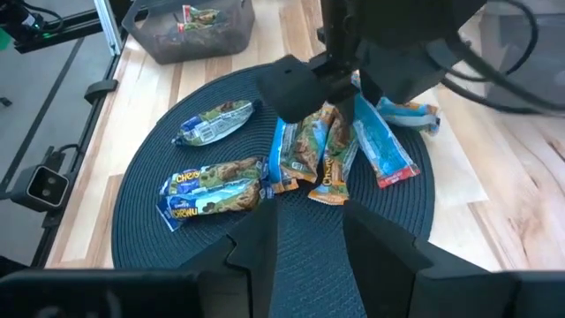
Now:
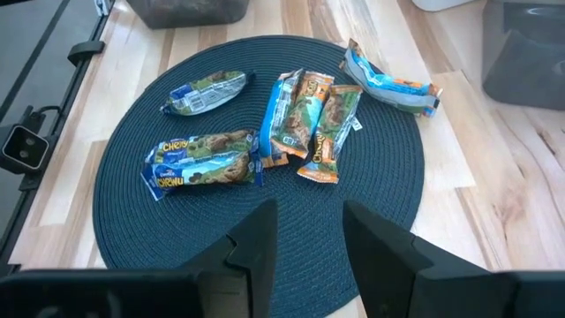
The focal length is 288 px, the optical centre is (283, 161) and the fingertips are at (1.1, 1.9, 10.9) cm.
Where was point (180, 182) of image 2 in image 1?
[194, 212]
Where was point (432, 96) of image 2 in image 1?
[431, 115]
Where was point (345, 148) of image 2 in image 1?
[354, 169]
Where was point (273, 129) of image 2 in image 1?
[281, 155]
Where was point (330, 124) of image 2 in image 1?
[338, 146]
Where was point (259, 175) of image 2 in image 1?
[270, 201]
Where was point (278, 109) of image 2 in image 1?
[285, 134]
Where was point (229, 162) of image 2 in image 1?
[240, 189]
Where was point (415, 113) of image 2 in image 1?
[420, 131]
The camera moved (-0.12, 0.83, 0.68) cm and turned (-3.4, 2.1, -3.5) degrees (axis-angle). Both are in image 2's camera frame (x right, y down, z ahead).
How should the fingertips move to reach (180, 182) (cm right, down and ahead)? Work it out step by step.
In image 1: (194, 212)
Lens distortion: small
Without the rotation = (194, 212) rotated by (3.4, -2.1, 3.5) degrees = (181, 189)
Parallax in y = 189 − 182 = 7 px, too small to triangulate
Estimated depth ≈ 29.5 cm
Right of the camera = (x − centre x) × depth / focal length = (180 − 283) × 29.5 / 288 = -10.6 cm
Down from the camera = (y − centre y) × depth / focal length = (182 − 161) × 29.5 / 288 = 2.2 cm
From the fingertips = (right, down, depth) − fingertips = (-10.6, 2.2, 29.5) − (1.1, 1.9, 10.9) = (-11.7, 0.3, 18.6) cm
If I closed now, would that point be between the fingertips? no
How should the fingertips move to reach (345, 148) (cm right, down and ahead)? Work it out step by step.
In image 1: (354, 169)
Lens distortion: small
Without the rotation = (354, 169) rotated by (3.4, -2.1, 3.5) degrees = (343, 156)
Parallax in y = 156 − 148 = 8 px, too small to triangulate
Estimated depth ≈ 31.5 cm
Right of the camera = (x − centre x) × depth / focal length = (345 − 283) × 31.5 / 288 = 6.8 cm
Down from the camera = (y − centre y) × depth / focal length = (148 − 161) × 31.5 / 288 = -1.4 cm
From the fingertips = (right, down, depth) − fingertips = (6.8, -1.4, 31.5) − (1.1, 1.9, 10.9) = (5.7, -3.3, 20.6) cm
If I closed now, would that point be between the fingertips? no
